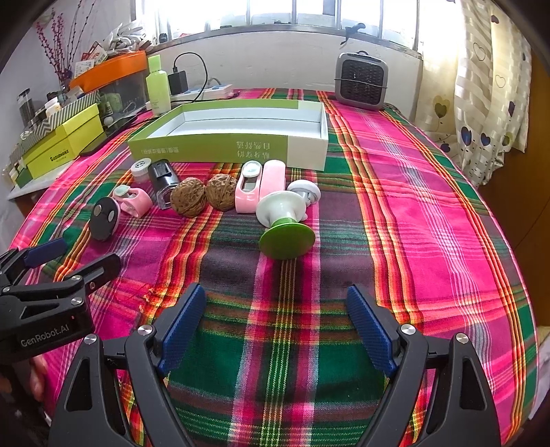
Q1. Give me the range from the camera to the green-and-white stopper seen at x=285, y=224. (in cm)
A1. Depth: 11.3 centimeters.

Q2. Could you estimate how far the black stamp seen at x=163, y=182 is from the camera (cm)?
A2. 16.3 centimeters from the camera.

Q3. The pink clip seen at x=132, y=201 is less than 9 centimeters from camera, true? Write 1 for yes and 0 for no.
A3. 0

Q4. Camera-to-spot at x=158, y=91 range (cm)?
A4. The depth is 34.5 centimeters.

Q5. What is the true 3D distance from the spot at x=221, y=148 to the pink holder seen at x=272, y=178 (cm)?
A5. ~8.2 centimeters

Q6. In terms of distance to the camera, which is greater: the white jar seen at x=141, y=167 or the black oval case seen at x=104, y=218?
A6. The white jar lies farther out.

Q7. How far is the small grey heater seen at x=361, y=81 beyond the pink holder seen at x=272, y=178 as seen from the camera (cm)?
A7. The small grey heater seen at x=361, y=81 is farther by 18.9 centimeters.

